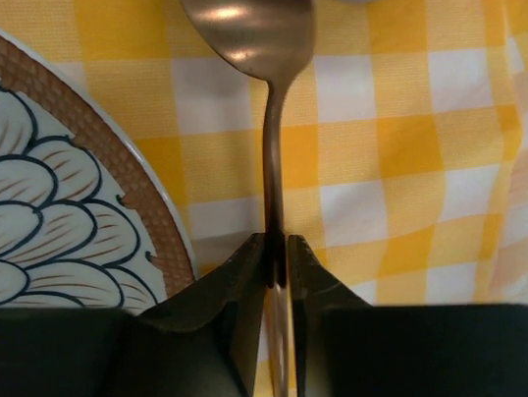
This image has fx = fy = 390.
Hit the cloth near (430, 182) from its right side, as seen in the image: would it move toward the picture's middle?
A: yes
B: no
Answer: A
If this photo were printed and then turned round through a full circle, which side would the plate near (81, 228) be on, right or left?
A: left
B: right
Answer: A
